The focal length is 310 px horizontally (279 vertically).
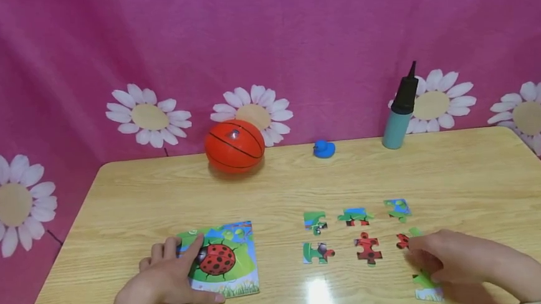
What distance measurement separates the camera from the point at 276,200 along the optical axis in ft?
2.135

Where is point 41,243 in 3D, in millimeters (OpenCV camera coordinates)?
(-412, 182, 560)

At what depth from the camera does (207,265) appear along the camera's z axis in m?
0.557

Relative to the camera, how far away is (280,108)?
0.689m

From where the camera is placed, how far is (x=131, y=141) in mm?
733

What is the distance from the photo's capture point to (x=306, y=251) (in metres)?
0.558

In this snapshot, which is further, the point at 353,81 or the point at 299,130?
the point at 299,130

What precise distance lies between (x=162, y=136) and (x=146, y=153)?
0.072m

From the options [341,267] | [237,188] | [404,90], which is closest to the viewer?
[341,267]

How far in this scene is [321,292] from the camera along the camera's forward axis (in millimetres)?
501

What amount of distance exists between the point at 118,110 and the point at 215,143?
0.738ft

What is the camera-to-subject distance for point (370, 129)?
0.753m

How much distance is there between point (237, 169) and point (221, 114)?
0.142m

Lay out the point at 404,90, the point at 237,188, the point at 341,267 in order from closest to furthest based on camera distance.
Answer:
the point at 341,267
the point at 404,90
the point at 237,188

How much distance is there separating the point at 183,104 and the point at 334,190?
38.1 cm

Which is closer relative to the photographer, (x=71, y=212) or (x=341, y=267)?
(x=341, y=267)

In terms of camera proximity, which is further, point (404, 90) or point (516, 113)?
point (516, 113)

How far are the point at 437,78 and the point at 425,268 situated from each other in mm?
420

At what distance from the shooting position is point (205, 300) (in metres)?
0.492

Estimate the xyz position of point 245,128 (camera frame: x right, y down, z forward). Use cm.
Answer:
(-5.2, -5.3, 64.5)

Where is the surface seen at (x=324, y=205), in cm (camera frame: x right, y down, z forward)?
(10.9, 11.9, 63.1)

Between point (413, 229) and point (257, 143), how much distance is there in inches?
13.67

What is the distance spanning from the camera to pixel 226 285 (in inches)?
20.65
